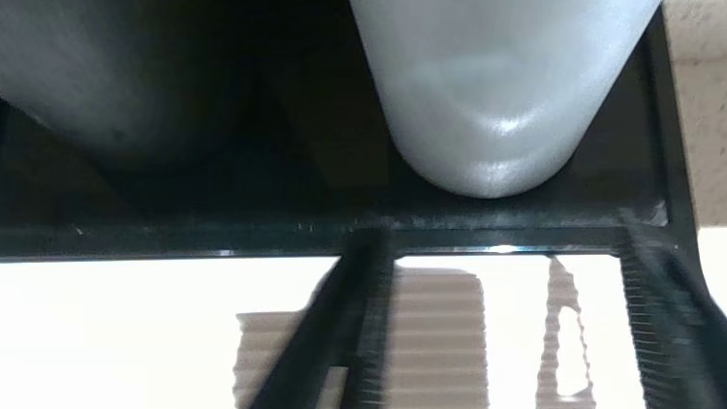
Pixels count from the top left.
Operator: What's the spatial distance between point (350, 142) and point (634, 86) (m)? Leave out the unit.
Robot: 0.115
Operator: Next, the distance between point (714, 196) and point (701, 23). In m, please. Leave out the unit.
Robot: 0.076
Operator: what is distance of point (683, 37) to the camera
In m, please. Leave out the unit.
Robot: 0.271
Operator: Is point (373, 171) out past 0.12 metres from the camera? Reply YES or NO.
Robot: YES.
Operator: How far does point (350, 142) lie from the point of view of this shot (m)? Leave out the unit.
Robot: 0.245
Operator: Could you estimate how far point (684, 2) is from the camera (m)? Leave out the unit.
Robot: 0.254
